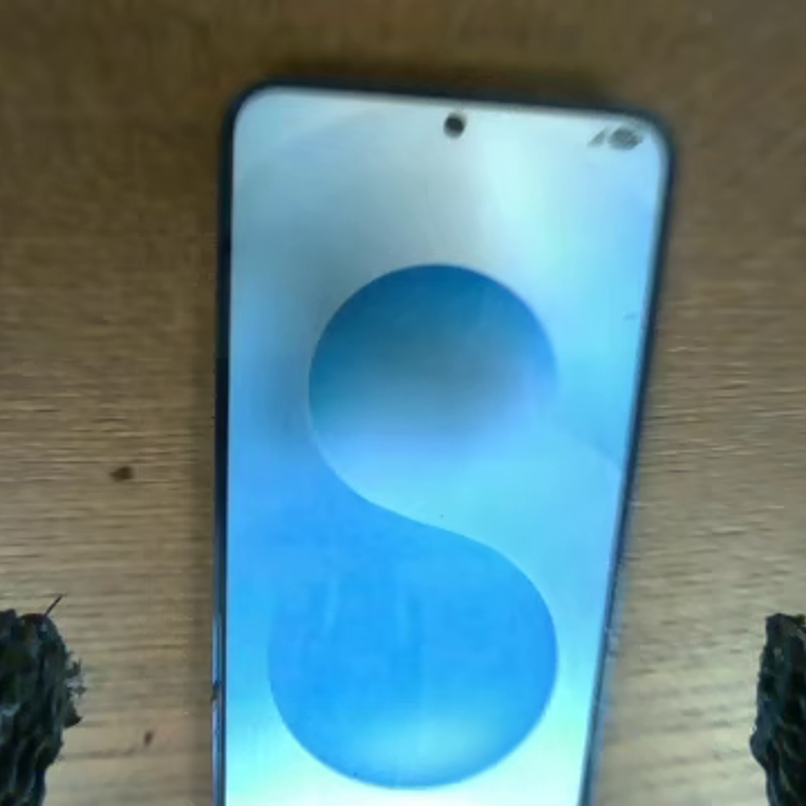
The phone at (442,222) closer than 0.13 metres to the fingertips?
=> Yes
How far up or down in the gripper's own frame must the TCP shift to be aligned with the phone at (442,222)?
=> 0.046 metres up
